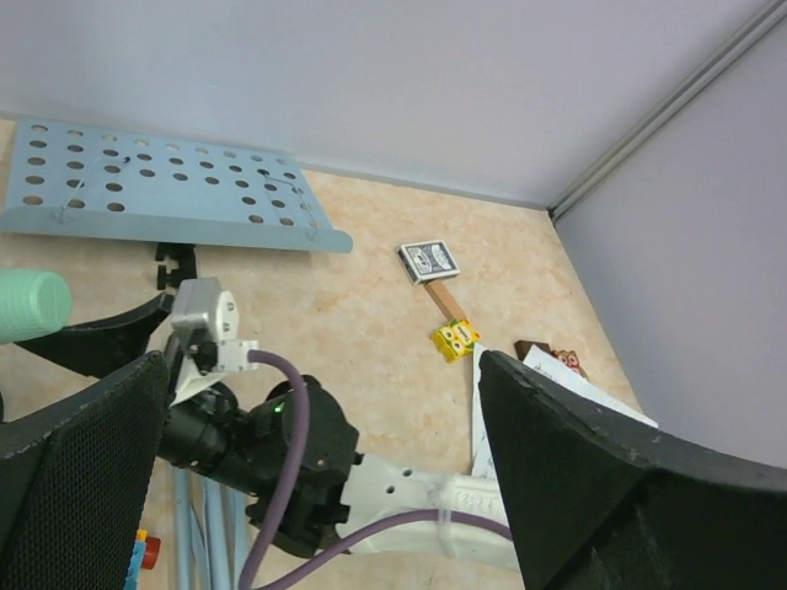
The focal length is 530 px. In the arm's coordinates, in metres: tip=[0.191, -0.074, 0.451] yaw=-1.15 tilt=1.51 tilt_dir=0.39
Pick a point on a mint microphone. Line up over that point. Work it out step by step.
Mint microphone: at (3, 306)
Where the gripper would land: (142, 581)
Offset right in the image: about -0.125 m
Offset up in the image: about 0.097 m
Image right, in the arm's axes = (cos(yaw), sin(yaw)) = (cos(-1.15), sin(-1.15)) = (0.408, -0.913)
Image up, in the arm's axes = (-sin(yaw), cos(yaw)) = (0.913, 0.408)
Move = offset right * image right + offset up * image up = -0.125 * (0.408, -0.913) + 0.097 * (0.913, 0.408) = (0.038, 0.154) m
New position = tip + move = (0.191, -0.074) + (0.038, 0.154) = (0.229, 0.080) m
Distance to move = sqrt(0.038^2 + 0.154^2) = 0.159 m
Lined up before the move (within 0.02 m)? 0.159 >= 0.02, so no
